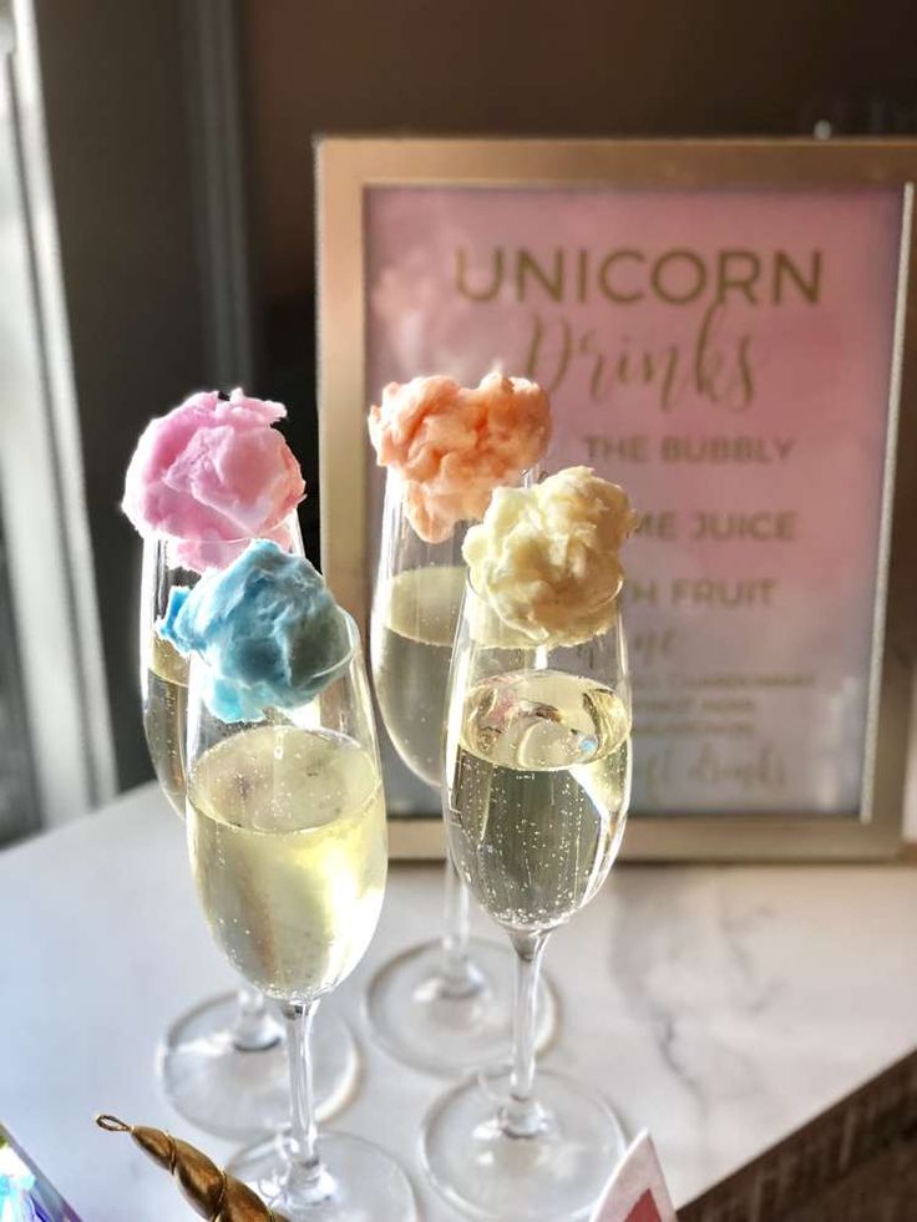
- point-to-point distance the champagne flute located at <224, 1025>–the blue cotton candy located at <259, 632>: 26.1 cm.
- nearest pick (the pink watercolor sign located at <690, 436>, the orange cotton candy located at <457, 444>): The orange cotton candy.
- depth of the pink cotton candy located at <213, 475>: 68.6 cm.
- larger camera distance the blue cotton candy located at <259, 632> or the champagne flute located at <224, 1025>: The champagne flute.
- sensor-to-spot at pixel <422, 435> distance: 72.5 cm.
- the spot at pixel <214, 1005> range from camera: 84.8 cm.
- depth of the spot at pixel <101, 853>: 93.0 cm.
